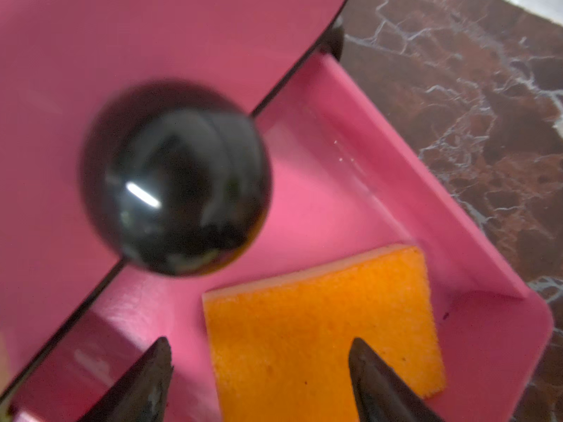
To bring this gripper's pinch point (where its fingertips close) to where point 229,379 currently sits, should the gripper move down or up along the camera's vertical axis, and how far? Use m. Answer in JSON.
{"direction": "down", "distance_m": 0.018}

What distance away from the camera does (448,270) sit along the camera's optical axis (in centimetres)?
16.4

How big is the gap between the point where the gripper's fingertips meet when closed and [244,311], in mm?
16

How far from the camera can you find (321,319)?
0.12 m

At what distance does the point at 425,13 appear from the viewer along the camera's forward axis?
261 mm

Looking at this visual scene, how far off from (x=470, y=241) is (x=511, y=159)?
14.0 cm

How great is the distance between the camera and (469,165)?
0.719 ft

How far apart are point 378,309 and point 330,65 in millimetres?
111

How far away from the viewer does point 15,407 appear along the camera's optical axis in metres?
0.07

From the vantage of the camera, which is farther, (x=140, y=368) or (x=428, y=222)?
(x=428, y=222)

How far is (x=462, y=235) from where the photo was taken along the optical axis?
0.14 metres

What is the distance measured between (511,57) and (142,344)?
0.37m

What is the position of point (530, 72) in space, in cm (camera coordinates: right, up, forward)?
(22.9, 12.0, 24.7)

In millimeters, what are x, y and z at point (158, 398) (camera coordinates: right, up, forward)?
(-44, -62, 80)

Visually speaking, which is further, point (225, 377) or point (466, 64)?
point (466, 64)

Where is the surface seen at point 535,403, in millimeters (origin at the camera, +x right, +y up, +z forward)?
(172, -122, 180)

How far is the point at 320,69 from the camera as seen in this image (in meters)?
0.11

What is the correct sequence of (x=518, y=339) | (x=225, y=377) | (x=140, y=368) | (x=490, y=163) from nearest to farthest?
(x=140, y=368) < (x=225, y=377) < (x=518, y=339) < (x=490, y=163)

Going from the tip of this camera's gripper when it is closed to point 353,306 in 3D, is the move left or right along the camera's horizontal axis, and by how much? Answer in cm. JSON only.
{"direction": "right", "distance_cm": 4.4}

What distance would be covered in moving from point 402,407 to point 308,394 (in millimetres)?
58

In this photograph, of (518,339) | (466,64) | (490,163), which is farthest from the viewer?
(466,64)

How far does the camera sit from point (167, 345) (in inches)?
3.48

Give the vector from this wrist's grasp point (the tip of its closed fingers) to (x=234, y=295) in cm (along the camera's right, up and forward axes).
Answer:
(-1.2, 1.6, 1.1)

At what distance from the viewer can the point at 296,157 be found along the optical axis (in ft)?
0.44

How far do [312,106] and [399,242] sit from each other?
0.10 metres

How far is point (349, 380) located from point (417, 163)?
10.3 cm

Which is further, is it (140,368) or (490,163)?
(490,163)
